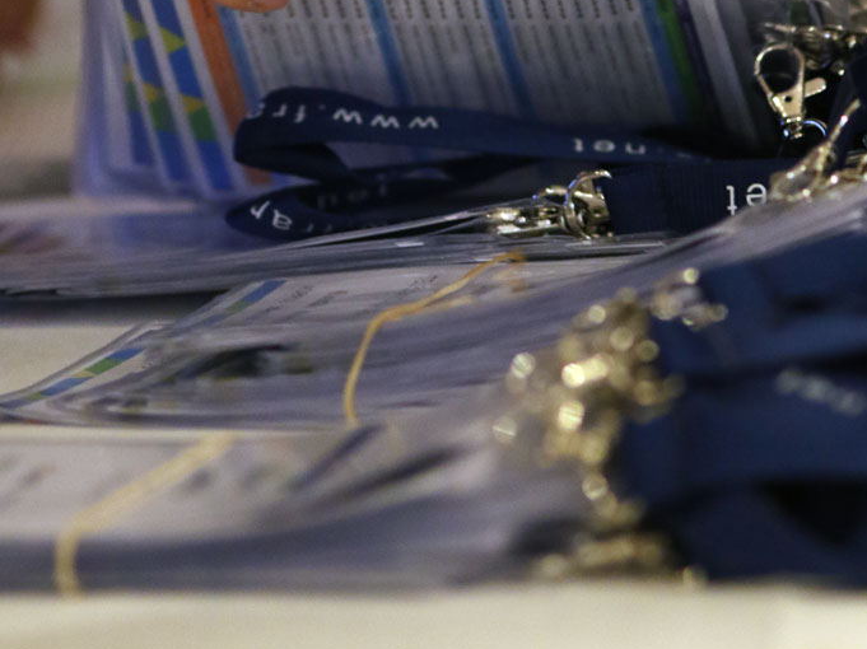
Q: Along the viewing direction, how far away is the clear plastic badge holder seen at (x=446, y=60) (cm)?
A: 47 centimeters.
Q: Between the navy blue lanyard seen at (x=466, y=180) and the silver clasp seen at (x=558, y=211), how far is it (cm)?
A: 5 centimeters.
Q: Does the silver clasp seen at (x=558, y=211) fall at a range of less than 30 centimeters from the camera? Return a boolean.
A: False
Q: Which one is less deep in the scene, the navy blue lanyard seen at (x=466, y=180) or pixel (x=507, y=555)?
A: Pixel (x=507, y=555).
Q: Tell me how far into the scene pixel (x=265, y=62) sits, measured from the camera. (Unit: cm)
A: 48 centimeters.
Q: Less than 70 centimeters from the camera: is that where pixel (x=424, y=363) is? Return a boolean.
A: True
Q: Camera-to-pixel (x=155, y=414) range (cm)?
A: 37 centimeters.
